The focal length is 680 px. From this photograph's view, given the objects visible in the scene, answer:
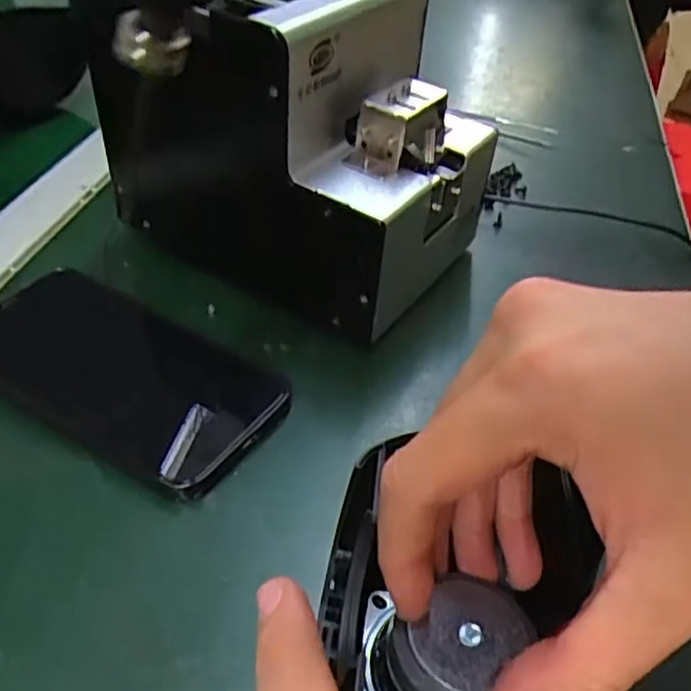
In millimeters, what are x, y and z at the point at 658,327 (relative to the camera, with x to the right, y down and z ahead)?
(71, -4, 150)

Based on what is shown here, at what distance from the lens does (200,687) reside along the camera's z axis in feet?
0.746

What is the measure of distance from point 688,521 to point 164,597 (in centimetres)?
18.5

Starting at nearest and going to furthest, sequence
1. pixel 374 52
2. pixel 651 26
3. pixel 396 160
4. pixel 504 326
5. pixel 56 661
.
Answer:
pixel 504 326, pixel 56 661, pixel 396 160, pixel 374 52, pixel 651 26

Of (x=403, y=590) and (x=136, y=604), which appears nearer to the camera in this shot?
(x=403, y=590)

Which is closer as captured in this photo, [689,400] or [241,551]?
[689,400]

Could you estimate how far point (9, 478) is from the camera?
28.6cm

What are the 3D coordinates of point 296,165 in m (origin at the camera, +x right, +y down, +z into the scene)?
(-0.023, -0.083, 0.317)

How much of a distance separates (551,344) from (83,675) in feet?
0.629

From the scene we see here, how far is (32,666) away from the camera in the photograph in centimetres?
22.8

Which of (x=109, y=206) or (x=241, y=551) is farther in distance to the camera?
(x=109, y=206)

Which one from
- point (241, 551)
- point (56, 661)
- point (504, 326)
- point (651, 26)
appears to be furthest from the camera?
point (651, 26)

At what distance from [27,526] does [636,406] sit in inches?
9.23

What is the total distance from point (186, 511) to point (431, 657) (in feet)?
0.432

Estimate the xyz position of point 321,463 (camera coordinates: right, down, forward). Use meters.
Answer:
(-0.011, 0.052, 0.296)

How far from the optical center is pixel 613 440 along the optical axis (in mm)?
144

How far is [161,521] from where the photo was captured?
0.272 meters

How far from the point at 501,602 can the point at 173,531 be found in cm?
13.5

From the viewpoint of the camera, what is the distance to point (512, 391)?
5.83 inches

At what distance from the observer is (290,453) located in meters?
0.299

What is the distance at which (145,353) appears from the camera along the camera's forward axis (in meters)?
0.333

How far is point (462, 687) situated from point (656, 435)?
8.6 centimetres

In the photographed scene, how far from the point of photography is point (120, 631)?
0.785 ft
